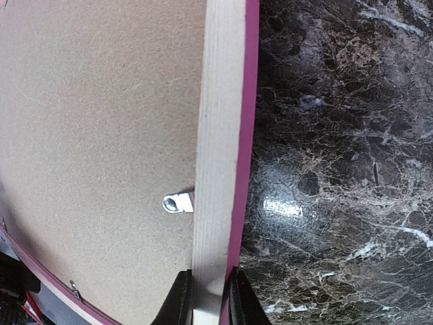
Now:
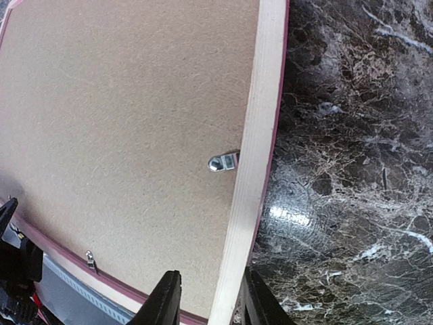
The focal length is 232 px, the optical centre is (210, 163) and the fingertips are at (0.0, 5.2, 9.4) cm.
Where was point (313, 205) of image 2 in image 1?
[300, 206]
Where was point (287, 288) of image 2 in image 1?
[278, 290]
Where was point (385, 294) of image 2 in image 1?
[382, 291]
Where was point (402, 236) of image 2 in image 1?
[397, 233]
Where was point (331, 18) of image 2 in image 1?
[309, 3]
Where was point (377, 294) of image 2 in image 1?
[373, 291]
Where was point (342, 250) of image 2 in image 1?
[334, 250]
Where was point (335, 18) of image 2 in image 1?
[313, 3]
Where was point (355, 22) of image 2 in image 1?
[336, 5]
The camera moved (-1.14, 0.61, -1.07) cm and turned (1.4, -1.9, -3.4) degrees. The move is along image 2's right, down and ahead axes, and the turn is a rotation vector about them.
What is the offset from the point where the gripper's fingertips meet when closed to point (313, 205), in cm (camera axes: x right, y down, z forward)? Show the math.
In image 1: (300, 206)
Lens distortion: large, but it has little effect on this depth
Corrected for the turn = (300, 206) rotated by (-1.4, 1.9, 3.4) degrees = (307, 218)
Disparity in y = 218 − 205 = 13 px
Pixels from centre = 218 − 163 = 55 px
Depth = (focal length × move down − pixels from centre × move ahead) / disparity = (232 × 0.61 − 55 × (-1.07)) / 13 = (141.52 − (-58.85)) / 13 = 200.37 / 13 = 15.4 cm
Right of the camera ≈ 7.5 cm
Down from the camera ≈ 3.1 cm
Offset = (right, down, depth) − fingertips = (7.5, 3.1, 15.4) − (0.0, 5.2, 9.4) = (7.5, -2.1, 6.0) cm
Is that point where the fingertips would close? no
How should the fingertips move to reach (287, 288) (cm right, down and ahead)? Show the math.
In image 1: (278, 290)
Lens distortion: large, but it has little effect on this depth
Corrected for the turn = (278, 290) rotated by (-1.4, 1.9, 3.4) degrees = (279, 303)
Disparity in y = 303 − 288 = 15 px
Pixels from centre = 303 − 163 = 140 px
Depth = (focal length × move down − pixels from centre × move ahead) / disparity = (232 × 0.61 − 140 × (-1.07)) / 15 = (141.52 − (-149.8)) / 15 = 291.32 / 15 = 19.4 cm
Right of the camera ≈ 7.5 cm
Down from the camera ≈ 12.1 cm
Offset = (right, down, depth) − fingertips = (7.5, 12.1, 19.4) − (0.0, 5.2, 9.4) = (7.5, 6.9, 10.0) cm
Is that point where the fingertips would close? no
